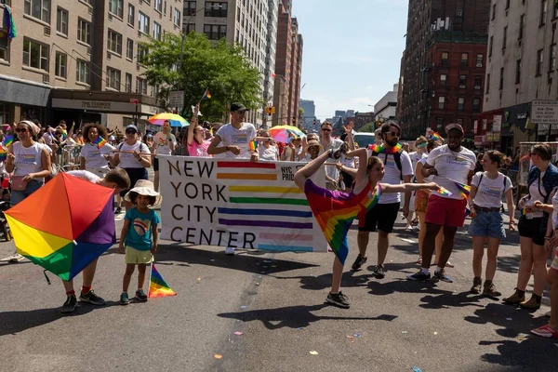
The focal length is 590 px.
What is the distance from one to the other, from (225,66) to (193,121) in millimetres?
38054

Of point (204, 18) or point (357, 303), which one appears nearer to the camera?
point (357, 303)

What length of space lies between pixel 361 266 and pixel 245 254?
185 cm

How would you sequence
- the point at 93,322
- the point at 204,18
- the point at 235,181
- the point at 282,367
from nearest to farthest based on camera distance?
the point at 282,367
the point at 93,322
the point at 235,181
the point at 204,18

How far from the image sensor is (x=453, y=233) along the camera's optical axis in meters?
7.81

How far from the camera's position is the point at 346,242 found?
6535 mm

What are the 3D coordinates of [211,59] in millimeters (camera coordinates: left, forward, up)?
(5362, 46562, 10022)

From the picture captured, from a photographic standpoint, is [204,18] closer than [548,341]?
No

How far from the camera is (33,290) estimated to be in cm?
650

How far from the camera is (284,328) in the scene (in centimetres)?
551

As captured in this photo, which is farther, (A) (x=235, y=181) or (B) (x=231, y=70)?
(B) (x=231, y=70)

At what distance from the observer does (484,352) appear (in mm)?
5211

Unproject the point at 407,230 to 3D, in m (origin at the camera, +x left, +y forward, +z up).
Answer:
(-2.91, 13.23, -1.00)

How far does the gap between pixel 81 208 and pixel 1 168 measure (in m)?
6.18

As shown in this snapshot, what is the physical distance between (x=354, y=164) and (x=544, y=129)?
74.1ft

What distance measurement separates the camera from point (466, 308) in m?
6.73

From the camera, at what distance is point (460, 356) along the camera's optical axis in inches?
199

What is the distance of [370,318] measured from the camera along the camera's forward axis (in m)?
6.03

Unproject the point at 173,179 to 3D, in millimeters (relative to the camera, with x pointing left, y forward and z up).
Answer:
(1655, 9180, 95)

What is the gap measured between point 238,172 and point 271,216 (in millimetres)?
836

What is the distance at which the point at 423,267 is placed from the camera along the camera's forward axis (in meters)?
8.01

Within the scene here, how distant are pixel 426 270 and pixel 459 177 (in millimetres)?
1346

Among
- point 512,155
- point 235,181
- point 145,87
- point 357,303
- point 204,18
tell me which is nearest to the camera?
point 357,303
